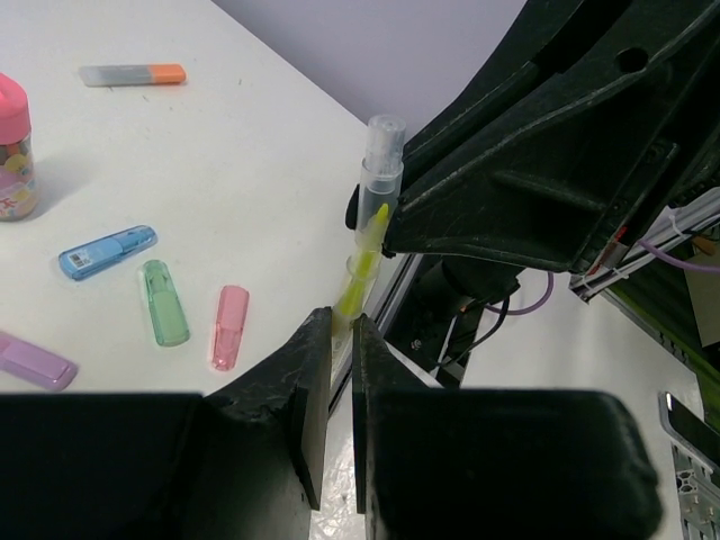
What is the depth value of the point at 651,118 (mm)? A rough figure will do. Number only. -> 120
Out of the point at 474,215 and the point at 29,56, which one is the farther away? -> point at 29,56
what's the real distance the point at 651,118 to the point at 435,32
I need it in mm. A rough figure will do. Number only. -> 598
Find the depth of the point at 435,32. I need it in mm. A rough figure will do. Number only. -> 633
